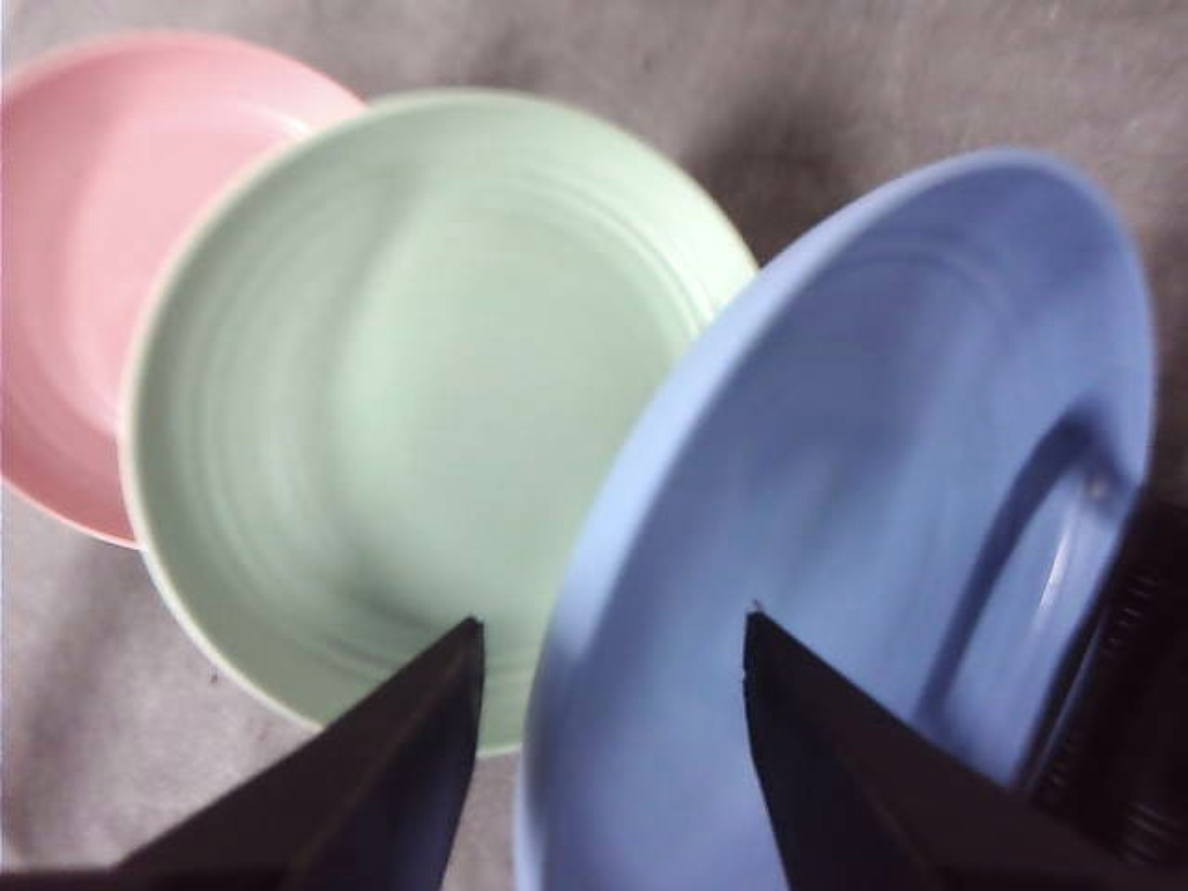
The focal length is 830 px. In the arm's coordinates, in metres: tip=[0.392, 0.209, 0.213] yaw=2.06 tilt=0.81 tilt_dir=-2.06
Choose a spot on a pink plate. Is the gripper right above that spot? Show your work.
Pink plate: at (130, 129)
Going straight down, the gripper lands at: (625, 644)
Offset right in the image ≈ -0.237 m
Offset up in the image ≈ 0.196 m
Image right, in the arm's axes = (cos(yaw), sin(yaw)) = (cos(2.06), sin(2.06)) = (-0.470, 0.883)
Image up, in the arm's axes = (-sin(yaw), cos(yaw)) = (-0.883, -0.470)
Move = offset right · image right + offset up · image up = -0.237 · (-0.470, 0.883) + 0.196 · (-0.883, -0.470) = (-0.062, -0.301) m
Target = tip + move = (0.392, 0.209) + (-0.062, -0.301) = (0.330, -0.092) m
Length of the move = √((-0.062)² + (-0.301)²) = 0.307 m
Lined up (within 0.02 m)? 0.307 ≥ 0.02, so no
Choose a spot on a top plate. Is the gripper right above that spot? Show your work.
Top plate: at (411, 348)
Going straight down, the gripper lands at: (625, 644)
Offset right in the image ≈ -0.112 m
Offset up in the image ≈ 0.094 m
Image right, in the arm's axes = (cos(yaw), sin(yaw)) = (cos(2.06), sin(2.06)) = (-0.470, 0.883)
Image up, in the arm's axes = (-sin(yaw), cos(yaw)) = (-0.883, -0.470)
Move = offset right · image right + offset up · image up = -0.112 · (-0.470, 0.883) + 0.094 · (-0.883, -0.470) = (-0.030, -0.143) m
Target = tip + move = (0.392, 0.209) + (-0.030, -0.143) = (0.362, 0.066) m
Length of the move = √((-0.030)² + (-0.143)²) = 0.146 m
Lined up (within 0.02 m)? 0.146 ≥ 0.02, so no
